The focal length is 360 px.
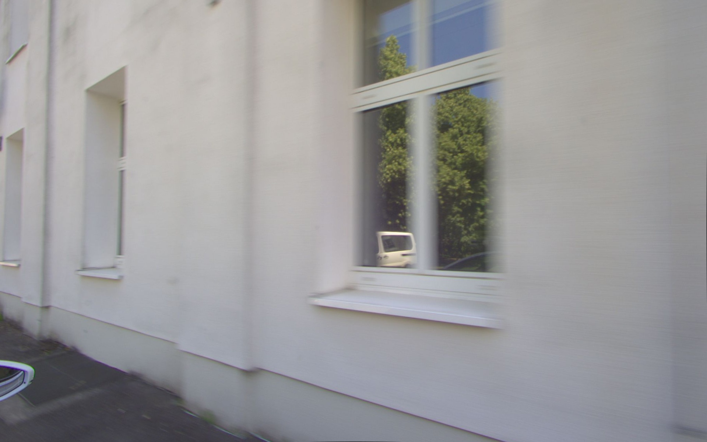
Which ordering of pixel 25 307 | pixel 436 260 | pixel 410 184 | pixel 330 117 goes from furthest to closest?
pixel 410 184 → pixel 25 307 → pixel 330 117 → pixel 436 260

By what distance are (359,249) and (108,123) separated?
4.33m

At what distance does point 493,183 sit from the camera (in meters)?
6.32

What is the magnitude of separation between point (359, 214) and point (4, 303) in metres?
7.72

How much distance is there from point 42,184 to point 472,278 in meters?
6.95

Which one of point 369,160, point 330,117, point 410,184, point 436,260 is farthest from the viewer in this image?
point 410,184

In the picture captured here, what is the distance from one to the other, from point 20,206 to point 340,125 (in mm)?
7478

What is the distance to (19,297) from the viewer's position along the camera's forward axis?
6166 millimetres

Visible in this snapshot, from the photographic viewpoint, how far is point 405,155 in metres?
7.43

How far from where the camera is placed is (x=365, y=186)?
2.78 metres

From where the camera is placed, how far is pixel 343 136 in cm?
265

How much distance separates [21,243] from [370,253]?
301 inches

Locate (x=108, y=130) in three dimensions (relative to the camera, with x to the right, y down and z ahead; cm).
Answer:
(-334, -127, 492)

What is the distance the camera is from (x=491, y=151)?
6778 millimetres

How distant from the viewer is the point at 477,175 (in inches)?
255

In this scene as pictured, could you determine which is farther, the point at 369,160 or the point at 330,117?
the point at 369,160

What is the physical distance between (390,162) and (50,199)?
5.48 metres

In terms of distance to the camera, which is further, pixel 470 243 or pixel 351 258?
pixel 470 243

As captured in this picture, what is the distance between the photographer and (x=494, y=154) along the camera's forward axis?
6730 mm

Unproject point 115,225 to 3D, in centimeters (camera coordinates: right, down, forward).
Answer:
(-326, -2, 494)

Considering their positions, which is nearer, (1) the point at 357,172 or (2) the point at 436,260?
(2) the point at 436,260

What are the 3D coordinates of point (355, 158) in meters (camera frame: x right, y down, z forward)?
(0.01, -0.50, 2.74)

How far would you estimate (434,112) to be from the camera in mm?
2393
